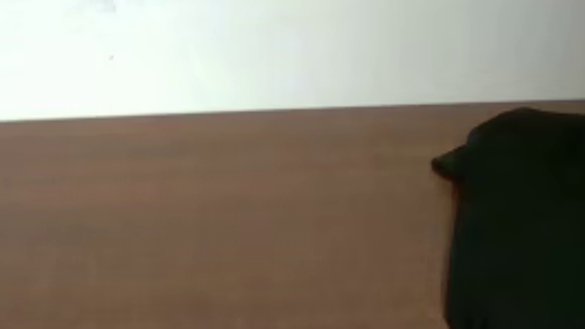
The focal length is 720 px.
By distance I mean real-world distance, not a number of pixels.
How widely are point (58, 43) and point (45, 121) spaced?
68 mm

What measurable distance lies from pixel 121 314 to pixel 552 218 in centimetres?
26.6

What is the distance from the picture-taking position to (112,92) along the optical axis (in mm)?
612

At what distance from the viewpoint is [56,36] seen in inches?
23.07

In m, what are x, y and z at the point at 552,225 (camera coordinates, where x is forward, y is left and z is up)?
(0.439, -0.160, -0.038)

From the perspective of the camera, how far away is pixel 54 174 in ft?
1.732

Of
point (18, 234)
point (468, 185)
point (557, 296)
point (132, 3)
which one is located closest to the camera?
point (557, 296)

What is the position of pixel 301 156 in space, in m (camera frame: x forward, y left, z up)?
(0.551, -0.007, 0.005)

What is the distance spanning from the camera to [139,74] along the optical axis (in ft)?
1.990

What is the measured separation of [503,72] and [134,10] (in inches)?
12.46

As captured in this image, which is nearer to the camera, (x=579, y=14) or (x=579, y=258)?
(x=579, y=258)

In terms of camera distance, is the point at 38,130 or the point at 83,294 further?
the point at 38,130

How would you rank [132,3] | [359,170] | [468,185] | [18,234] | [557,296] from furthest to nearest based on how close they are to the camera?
[132,3]
[359,170]
[468,185]
[18,234]
[557,296]

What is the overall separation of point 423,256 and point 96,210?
217mm

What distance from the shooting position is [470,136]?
553 millimetres

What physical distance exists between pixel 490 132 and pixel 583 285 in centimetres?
18.6

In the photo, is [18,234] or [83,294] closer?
[83,294]

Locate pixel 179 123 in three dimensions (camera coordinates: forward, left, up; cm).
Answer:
(60.7, 9.4, 3.3)

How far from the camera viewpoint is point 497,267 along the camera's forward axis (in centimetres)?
40.6

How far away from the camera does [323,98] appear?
0.632m

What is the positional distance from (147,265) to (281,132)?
19.8 centimetres

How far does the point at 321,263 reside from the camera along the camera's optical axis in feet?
1.399

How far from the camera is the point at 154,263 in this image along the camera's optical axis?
42.9cm
